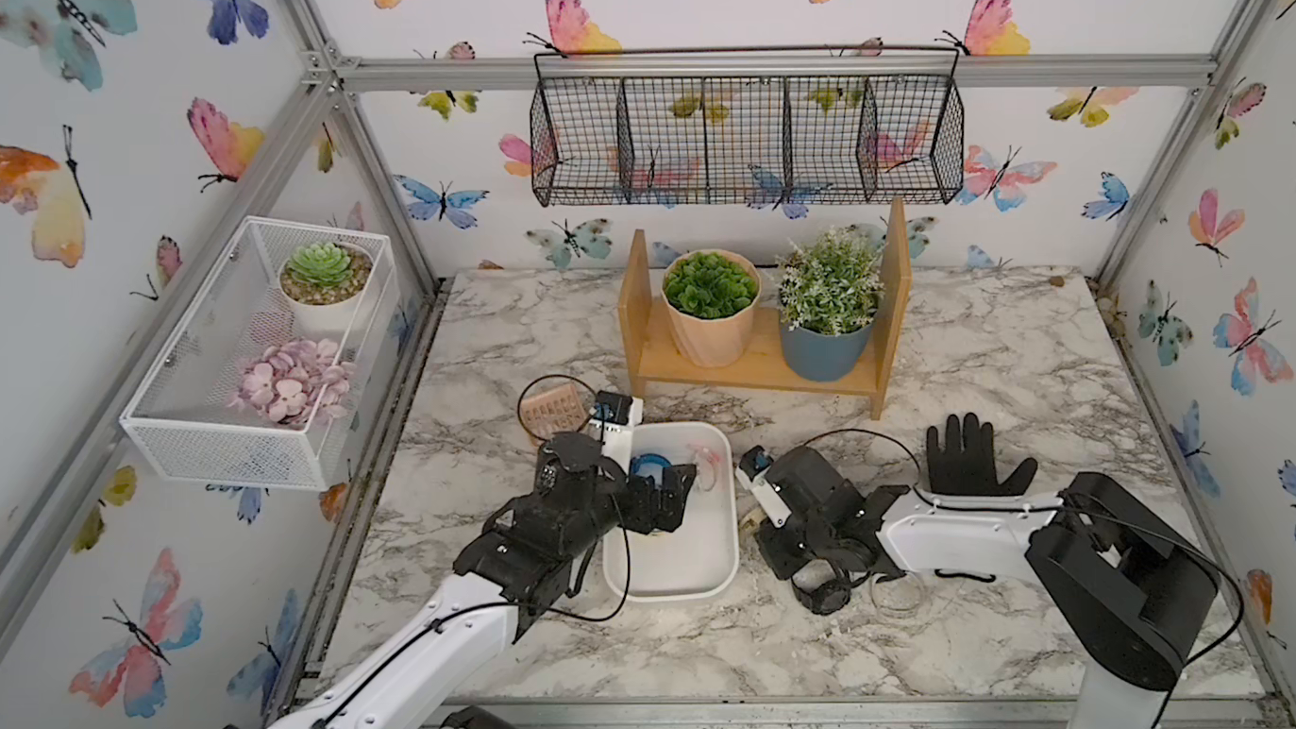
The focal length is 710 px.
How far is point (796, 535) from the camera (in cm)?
80.1
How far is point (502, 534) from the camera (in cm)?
64.9
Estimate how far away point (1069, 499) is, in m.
0.524
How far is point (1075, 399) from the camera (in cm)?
107.8
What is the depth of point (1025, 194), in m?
1.144
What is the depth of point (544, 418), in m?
1.048
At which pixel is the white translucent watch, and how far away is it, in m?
(896, 598), 0.890 m
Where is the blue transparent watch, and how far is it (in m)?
(644, 465), 0.992 m
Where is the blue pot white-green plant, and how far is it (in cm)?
(832, 279), 89.5 cm
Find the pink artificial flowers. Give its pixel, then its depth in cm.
(291, 381), 63.1 cm
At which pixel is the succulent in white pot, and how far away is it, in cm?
(323, 281), 72.2 cm
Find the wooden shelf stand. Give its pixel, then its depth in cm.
(650, 363), 102.4 cm
